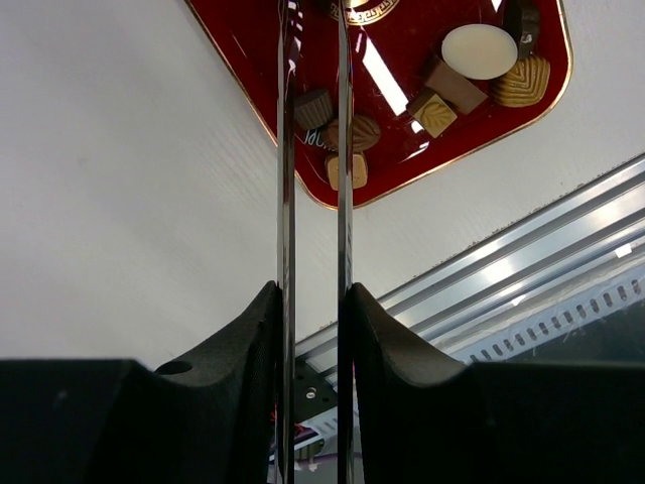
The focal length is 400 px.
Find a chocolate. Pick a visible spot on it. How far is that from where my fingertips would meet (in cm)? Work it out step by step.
Where the fingertips would meet: pixel (314, 292), depth ≈ 14.9 cm
Chocolate: pixel (527, 27), depth ≈ 20.4 cm
Forward = object depth - fingertip depth = 20.4 - 14.9 = 5.5 cm
Right of the fingertips ≈ 11.0 cm
Down from the fingertips ≈ -13.1 cm
Distance = sqrt(forward^2 + right^2 + down^2) = sqrt(5.5^2 + 11.0^2 + (-13.1)^2) = 18.0 cm
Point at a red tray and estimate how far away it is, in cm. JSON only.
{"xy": [401, 32], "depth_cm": 22.2}
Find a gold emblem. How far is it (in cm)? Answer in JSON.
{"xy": [361, 14], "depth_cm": 21.7}
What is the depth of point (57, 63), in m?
0.230
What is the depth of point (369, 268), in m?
0.312
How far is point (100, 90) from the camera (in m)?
0.239
